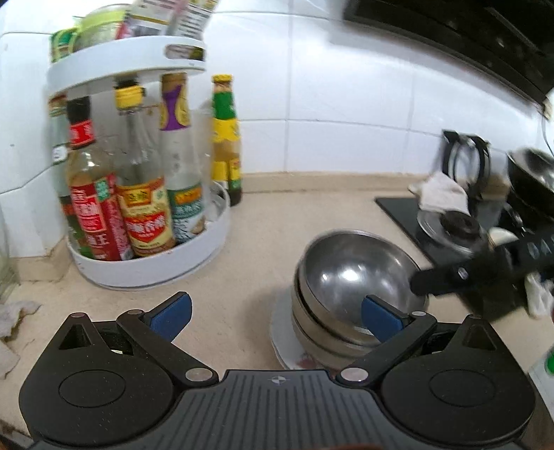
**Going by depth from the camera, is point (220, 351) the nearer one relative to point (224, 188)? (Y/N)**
Y

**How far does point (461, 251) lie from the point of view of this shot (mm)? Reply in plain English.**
The estimated depth of point (461, 251) from the camera is 423 millimetres.

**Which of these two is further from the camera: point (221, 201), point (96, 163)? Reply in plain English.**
Of the two, point (221, 201) and point (96, 163), the farther is point (221, 201).

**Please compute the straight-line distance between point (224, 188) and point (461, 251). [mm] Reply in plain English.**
The distance from point (224, 188) to point (461, 251) is 486 millimetres.

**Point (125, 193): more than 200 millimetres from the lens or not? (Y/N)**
Y

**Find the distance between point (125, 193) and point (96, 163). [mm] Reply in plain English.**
The estimated distance from point (96, 163) to point (125, 193) is 52 millimetres.

